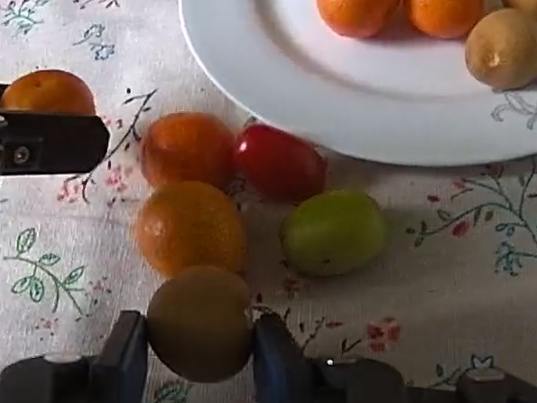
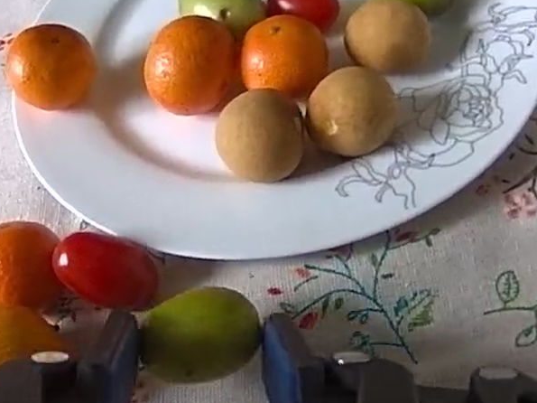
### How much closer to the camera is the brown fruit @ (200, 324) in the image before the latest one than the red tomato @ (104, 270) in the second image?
5.0 centimetres.

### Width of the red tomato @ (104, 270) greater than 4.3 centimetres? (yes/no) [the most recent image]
No.

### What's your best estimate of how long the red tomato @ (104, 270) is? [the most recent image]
About 3.2 centimetres.

